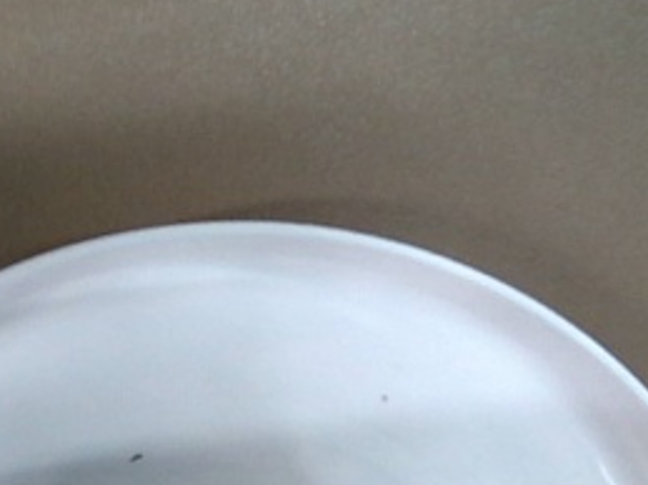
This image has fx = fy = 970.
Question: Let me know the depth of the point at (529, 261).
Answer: approx. 18.0 centimetres

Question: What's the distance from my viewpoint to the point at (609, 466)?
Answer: approx. 17.9 centimetres

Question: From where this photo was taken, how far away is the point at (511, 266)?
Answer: approx. 18.0 centimetres

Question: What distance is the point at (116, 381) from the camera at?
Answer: approx. 16.7 centimetres

